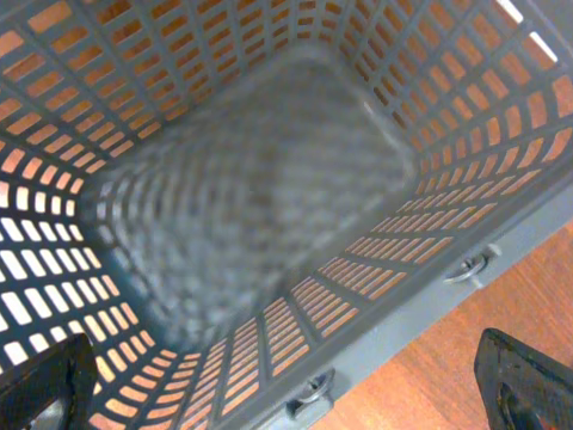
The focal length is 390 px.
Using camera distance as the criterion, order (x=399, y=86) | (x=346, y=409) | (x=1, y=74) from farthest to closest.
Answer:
(x=346, y=409)
(x=399, y=86)
(x=1, y=74)

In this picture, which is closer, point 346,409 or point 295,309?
point 295,309

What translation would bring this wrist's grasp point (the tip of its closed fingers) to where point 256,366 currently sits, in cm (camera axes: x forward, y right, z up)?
(15.5, -1.9, -6.4)

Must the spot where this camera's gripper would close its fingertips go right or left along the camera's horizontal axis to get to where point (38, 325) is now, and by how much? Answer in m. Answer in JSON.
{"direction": "left", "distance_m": 0.182}

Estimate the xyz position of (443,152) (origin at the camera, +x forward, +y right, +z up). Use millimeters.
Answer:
(402, 164, 65)

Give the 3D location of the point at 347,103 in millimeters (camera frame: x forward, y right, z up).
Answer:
(468, 74, 135)

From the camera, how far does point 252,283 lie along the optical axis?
0.44 metres

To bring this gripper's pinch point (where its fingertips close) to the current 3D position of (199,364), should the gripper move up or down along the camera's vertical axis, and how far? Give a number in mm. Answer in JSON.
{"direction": "down", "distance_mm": 105}

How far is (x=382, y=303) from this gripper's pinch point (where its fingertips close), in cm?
12.5

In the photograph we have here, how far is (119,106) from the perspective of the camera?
1.208ft

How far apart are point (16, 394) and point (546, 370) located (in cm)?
9.7

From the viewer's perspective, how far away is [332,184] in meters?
0.46

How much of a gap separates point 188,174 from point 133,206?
7.1 centimetres

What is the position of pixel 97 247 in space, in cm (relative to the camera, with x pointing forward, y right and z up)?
(43.1, -21.0, -3.7)

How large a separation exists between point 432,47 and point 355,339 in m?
0.27

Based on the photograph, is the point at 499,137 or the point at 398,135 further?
the point at 398,135

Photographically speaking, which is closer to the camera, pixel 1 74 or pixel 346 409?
pixel 1 74

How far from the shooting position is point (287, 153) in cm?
45.8

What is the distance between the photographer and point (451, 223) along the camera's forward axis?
0.27 meters

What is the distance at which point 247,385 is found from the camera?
0.728 feet

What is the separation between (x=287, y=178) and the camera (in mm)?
455

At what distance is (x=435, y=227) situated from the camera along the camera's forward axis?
28.4 centimetres

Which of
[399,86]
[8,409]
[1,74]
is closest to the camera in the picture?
[8,409]

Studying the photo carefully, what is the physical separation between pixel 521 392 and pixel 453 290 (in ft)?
0.41

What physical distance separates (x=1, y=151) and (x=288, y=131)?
0.28 metres

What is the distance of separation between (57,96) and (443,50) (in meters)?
0.32

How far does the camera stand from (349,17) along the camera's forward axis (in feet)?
1.32
